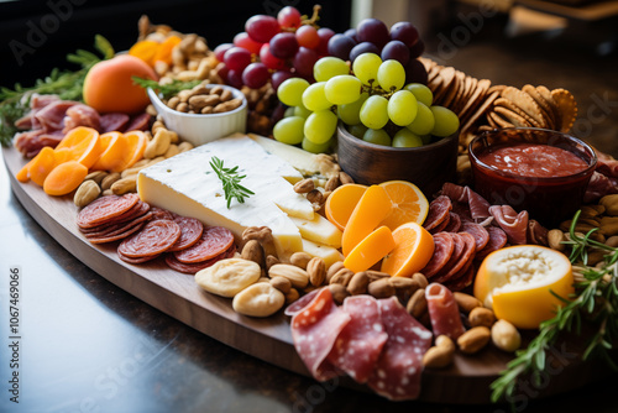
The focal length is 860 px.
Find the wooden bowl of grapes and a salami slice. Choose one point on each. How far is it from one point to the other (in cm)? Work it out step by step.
Wooden bowl of grapes: at (399, 161), depth ~ 65.7 cm
Salami slice: at (399, 354), depth ~ 54.0 cm
Gap in the image plane ~ 12.7 cm
Depth gap = 65.7 - 54.0 = 11.7 cm
Distance = sqrt(gap in the image plane**2 + depth gap**2) = sqrt(12.7**2 + 11.7**2) = 17.3 cm
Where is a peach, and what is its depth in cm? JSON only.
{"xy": [118, 85], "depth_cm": 80.0}
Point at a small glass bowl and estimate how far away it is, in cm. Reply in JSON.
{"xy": [527, 187], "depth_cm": 63.4}
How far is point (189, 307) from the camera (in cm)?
58.6
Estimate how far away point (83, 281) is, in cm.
63.7
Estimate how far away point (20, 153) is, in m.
0.77
